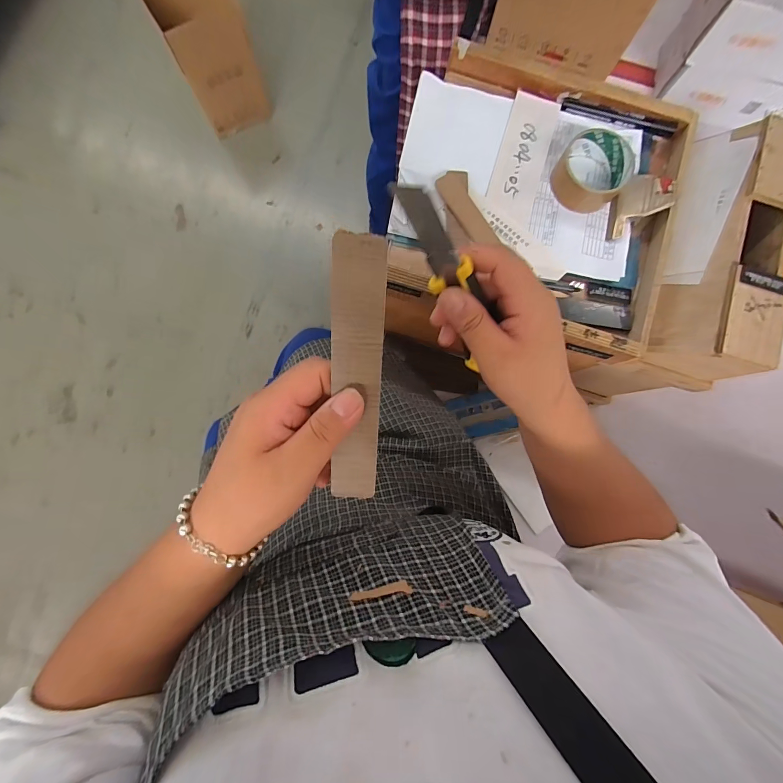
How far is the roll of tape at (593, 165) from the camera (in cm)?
44.3
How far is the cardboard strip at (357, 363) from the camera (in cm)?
20.1
